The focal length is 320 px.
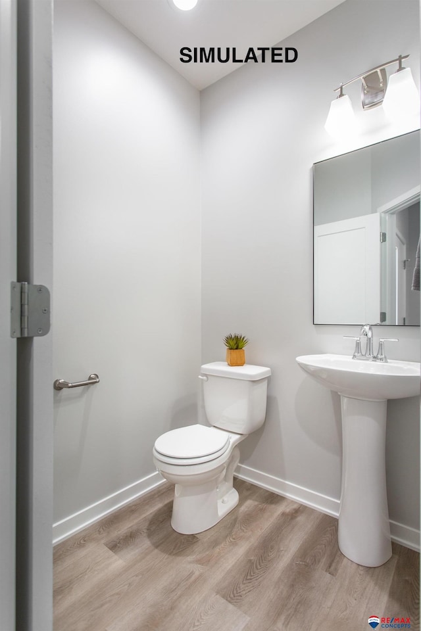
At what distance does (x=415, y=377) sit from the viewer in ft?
3.96

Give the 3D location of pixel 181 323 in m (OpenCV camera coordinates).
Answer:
(-0.21, 0.06, 2.31)

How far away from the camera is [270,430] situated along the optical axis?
208cm

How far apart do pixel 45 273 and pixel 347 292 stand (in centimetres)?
153

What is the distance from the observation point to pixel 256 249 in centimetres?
214

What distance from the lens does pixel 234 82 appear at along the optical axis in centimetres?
224

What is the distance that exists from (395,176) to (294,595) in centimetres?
192

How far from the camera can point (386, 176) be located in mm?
1622

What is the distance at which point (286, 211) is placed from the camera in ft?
6.57

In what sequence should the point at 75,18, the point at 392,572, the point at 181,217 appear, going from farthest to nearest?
the point at 181,217
the point at 75,18
the point at 392,572

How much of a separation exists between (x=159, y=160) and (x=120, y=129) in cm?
32

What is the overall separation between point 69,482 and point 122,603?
0.60 m

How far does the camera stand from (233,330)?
2268mm

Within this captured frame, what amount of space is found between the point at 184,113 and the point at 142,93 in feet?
1.31

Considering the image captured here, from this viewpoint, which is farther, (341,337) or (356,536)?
(341,337)

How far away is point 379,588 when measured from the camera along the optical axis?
1312mm

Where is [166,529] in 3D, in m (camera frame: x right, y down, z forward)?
(-0.23, 1.11, 1.68)

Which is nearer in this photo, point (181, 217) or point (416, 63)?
point (416, 63)

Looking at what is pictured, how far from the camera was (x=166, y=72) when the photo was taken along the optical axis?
2.17 m

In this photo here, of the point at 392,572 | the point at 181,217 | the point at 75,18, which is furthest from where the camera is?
the point at 181,217

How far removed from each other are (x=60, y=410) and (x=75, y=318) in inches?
18.2

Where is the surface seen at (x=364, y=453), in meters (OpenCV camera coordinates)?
(0.69, 0.63, 1.46)
